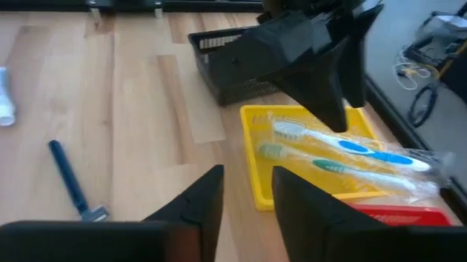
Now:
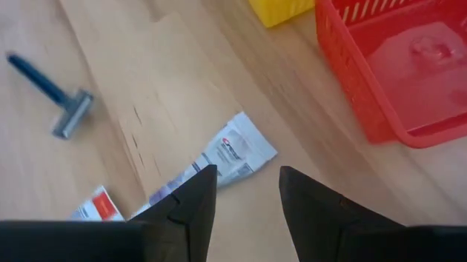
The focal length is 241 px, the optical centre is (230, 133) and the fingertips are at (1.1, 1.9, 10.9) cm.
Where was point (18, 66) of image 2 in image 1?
[55, 154]
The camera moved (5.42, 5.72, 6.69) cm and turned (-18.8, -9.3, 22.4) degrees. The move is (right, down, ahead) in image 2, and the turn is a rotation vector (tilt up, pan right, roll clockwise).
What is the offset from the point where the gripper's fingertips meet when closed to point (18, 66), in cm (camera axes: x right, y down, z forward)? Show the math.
Same point in image 1: (55, 154)
Lens distortion: small
Corrected for the turn = (55, 154) rotated by (18.8, 9.3, -22.4) degrees = (114, 130)
Parallax in x = 114 - 18 = 96 px
Pixels from centre = 114 - 230 = -116 px
Depth = (focal length * move right - pixels from centre * move ahead) / parallax = (241 * 5.42 - (-116) * 6.69) / 96 = (1306.22 - (-776.04)) / 96 = 2082.26 / 96 = 21.7 cm
Right of the camera ≈ -19.3 cm
Down from the camera ≈ -6.1 cm
Offset = (right, down, depth) - fingertips = (-19.3, -6.1, 21.7) - (1.1, 1.9, 10.9) = (-20.4, -8.0, 10.8) cm
Between the fingers? no
